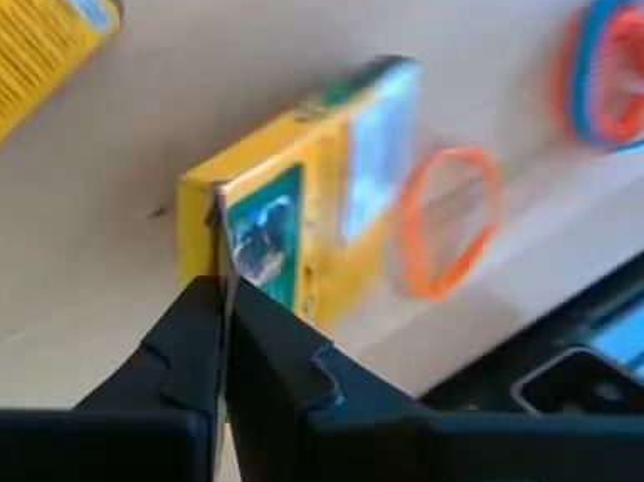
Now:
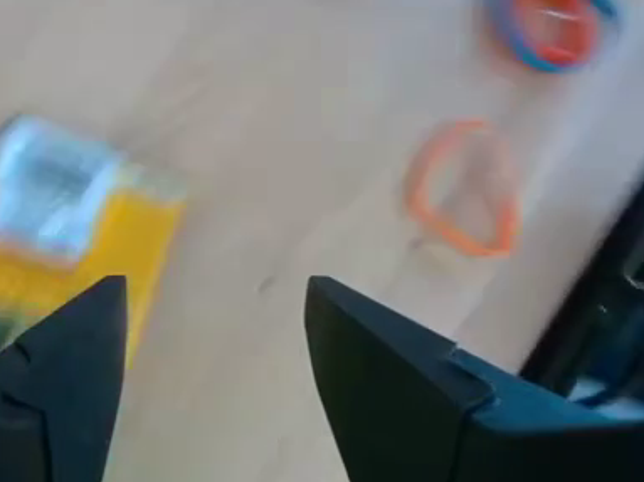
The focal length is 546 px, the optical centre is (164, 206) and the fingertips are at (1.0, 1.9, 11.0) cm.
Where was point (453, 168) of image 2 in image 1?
[436, 190]
